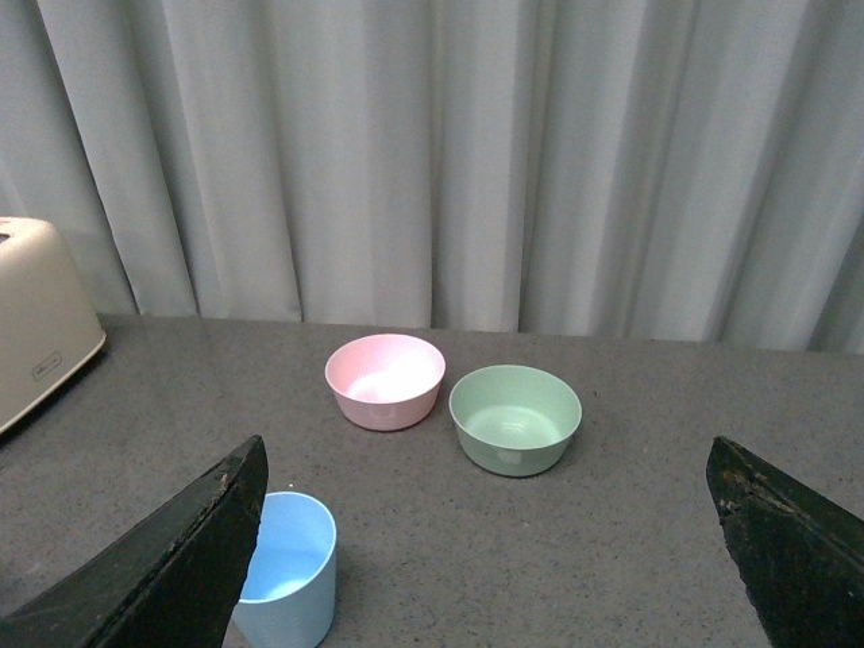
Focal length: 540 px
<question>How far is the blue cup from where the picture was taken?</question>
<answer>Along the camera's viewing axis, the blue cup is 29.8 cm out.</answer>
<question>How far do I shift left or right to line up with the blue cup?</question>
<answer>The sideways correction needed to align the end effector with the blue cup is 9.1 cm left.</answer>
